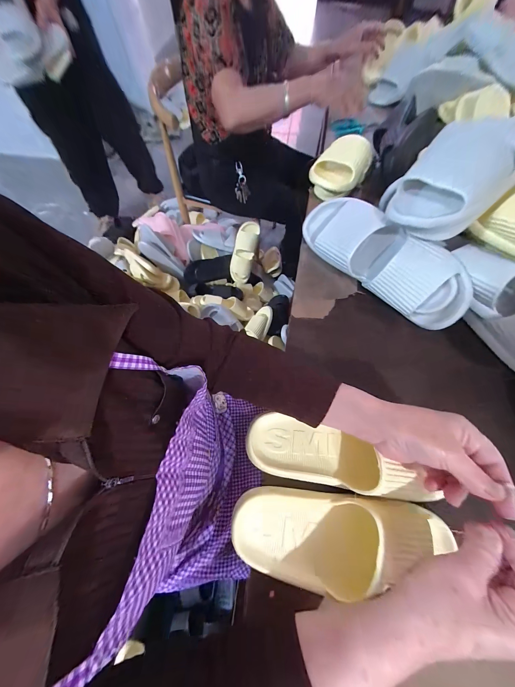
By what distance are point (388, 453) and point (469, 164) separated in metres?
0.391

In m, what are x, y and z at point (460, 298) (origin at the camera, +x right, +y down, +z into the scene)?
(0.317, -0.070, 0.367)

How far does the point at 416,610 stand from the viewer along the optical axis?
0.189m

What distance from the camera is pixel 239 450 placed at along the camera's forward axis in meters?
0.485

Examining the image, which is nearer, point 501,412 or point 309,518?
point 309,518

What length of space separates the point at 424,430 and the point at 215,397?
0.395 m

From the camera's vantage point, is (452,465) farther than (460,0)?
No

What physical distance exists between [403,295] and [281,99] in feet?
2.050

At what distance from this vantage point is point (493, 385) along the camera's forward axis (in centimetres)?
40.1

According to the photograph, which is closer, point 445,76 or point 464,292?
point 464,292

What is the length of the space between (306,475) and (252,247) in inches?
40.86

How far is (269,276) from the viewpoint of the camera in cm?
132.5

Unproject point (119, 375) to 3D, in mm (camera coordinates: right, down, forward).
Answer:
(-111, 26, 189)

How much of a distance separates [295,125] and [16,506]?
2.652 m

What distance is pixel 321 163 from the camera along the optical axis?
49.8 cm

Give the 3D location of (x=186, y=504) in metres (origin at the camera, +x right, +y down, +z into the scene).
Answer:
(-0.075, 0.171, 0.251)

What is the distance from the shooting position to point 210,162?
0.938 meters

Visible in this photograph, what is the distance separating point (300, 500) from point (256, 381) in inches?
6.09

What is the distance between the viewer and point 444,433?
0.225 metres

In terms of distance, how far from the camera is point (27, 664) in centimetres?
11.3

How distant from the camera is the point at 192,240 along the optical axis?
1.180m

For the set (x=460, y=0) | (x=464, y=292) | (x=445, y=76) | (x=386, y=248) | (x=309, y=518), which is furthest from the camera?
(x=460, y=0)

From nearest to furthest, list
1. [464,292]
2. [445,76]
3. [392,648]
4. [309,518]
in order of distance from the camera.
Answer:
[392,648] < [309,518] < [464,292] < [445,76]
